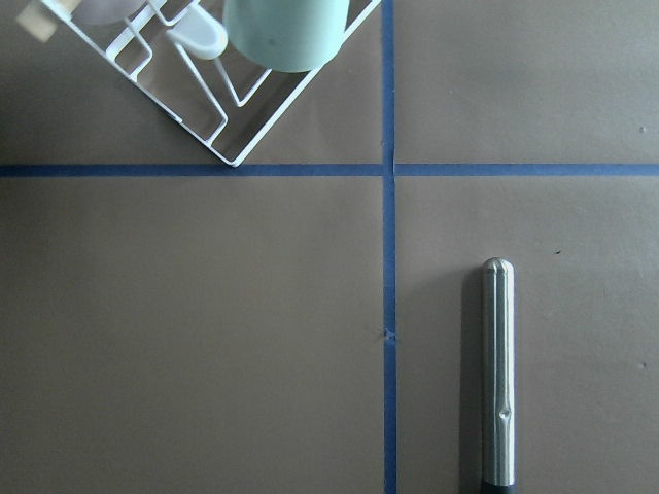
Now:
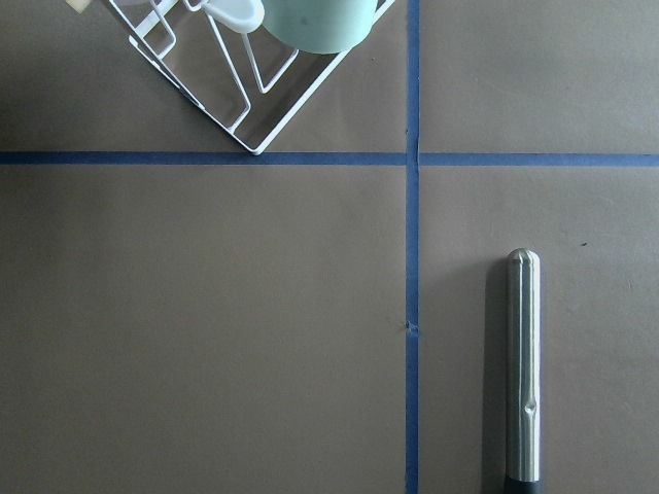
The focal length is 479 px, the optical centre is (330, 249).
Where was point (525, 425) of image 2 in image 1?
[500, 430]
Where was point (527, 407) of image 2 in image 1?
[502, 412]
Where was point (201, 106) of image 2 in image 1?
[178, 119]
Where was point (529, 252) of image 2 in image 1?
[503, 261]
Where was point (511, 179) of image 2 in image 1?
[485, 189]
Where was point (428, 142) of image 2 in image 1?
[404, 153]
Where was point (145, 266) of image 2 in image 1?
[125, 278]
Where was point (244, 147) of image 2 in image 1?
[221, 159]
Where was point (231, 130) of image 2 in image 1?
[208, 142]
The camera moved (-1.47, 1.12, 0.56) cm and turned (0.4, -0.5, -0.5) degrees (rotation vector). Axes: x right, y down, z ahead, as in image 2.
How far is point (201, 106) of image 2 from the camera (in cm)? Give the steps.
Match in image 1: (178, 119)
Lens distortion: small
With the camera's turn undone = (178, 119) rotated by (-0.4, 0.5, 0.5) degrees = (184, 122)
Parallax in x = 184 - 201 = -17 px
Pixels from centre = 184 - 330 = -146 px
Depth = (focal length · move right - pixels from centre · move ahead) / parallax = (479 · (-1.47) - (-146) · 0.56) / (-17) = (-704.13 - (-81.76)) / (-17) = -622.37 / (-17) = 36.6 cm
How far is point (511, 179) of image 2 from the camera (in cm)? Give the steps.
Match in image 1: (485, 189)
Lens distortion: small
With the camera's turn undone = (485, 189) rotated by (-0.4, 0.5, 0.5) degrees = (490, 194)
Parallax in x = 490 - 511 = -21 px
Pixels from centre = 490 - 330 = 160 px
Depth = (focal length · move right - pixels from centre · move ahead) / parallax = (479 · (-1.47) - 160 · 0.56) / (-21) = (-704.13 - 89.6) / (-21) = -793.73 / (-21) = 37.8 cm
